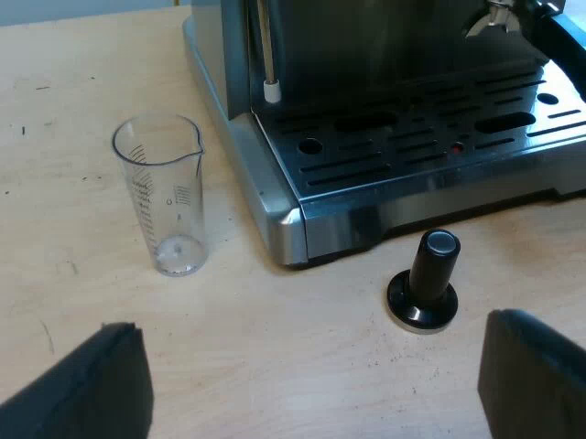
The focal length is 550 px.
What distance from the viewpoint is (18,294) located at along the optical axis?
393 millimetres

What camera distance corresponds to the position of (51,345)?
367 mm

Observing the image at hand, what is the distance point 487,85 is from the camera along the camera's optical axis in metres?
0.497

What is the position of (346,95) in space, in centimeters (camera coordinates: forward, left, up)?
(47.4, -3.9, 11.8)

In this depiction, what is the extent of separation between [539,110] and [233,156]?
0.261 metres

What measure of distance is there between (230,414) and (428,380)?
0.128m

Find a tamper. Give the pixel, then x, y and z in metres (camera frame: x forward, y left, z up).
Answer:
(422,293), at (0.371, -0.082, -0.040)

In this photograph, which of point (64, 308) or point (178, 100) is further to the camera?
point (178, 100)

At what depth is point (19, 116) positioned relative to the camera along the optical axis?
0.527m

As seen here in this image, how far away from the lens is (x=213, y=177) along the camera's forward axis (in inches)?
18.98

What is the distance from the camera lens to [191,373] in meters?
0.358

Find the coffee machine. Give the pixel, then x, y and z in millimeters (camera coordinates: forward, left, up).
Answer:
(366,207), at (394, -47, 19)

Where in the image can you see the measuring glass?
(157, 194)

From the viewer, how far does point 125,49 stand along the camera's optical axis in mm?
613

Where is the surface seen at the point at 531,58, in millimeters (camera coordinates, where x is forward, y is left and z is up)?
(524, -216, 163)

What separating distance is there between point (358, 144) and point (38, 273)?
256 millimetres

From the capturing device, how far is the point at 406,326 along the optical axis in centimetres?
38.3

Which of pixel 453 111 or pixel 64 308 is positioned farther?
pixel 453 111

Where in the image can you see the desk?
(56, 91)

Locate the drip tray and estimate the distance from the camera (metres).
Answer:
(430, 137), 0.444 metres

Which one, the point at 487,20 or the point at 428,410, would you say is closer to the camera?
the point at 428,410

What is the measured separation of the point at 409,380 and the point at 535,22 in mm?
251
